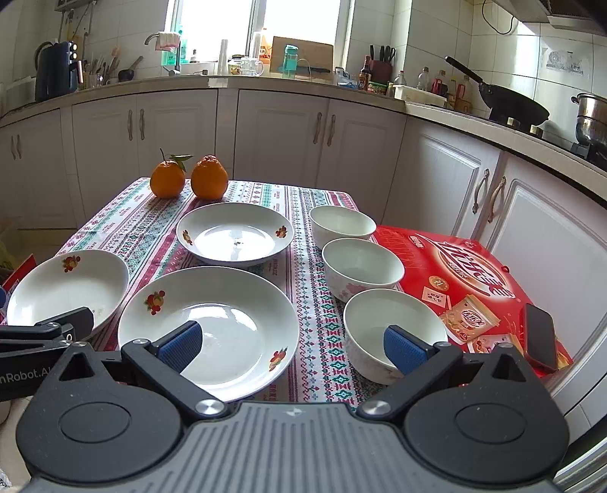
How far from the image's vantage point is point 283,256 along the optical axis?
43.1 centimetres

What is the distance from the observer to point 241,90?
3.256 feet

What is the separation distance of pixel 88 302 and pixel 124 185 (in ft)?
3.653

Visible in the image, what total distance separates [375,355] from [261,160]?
1073 mm

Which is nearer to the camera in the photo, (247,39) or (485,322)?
(485,322)

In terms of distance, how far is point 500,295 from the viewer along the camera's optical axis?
0.434 meters

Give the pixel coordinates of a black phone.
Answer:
(541,338)

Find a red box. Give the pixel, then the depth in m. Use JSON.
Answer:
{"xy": [467, 273], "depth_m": 0.481}

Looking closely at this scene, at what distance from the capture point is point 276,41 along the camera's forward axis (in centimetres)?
121.6

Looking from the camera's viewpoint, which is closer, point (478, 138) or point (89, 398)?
point (89, 398)

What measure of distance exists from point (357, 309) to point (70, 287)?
37.2 centimetres

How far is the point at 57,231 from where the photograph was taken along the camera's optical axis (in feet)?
3.960

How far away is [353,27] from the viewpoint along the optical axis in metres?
1.221

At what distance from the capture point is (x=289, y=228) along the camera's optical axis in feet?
1.466

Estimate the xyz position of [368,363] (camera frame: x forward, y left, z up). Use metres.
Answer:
(0.231, -0.066, -0.091)

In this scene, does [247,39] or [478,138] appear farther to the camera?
[247,39]

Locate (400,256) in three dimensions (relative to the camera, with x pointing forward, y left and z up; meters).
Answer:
(0.499, -0.198, 0.008)

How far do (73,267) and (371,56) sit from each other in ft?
5.582

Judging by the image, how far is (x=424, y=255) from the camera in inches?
20.19
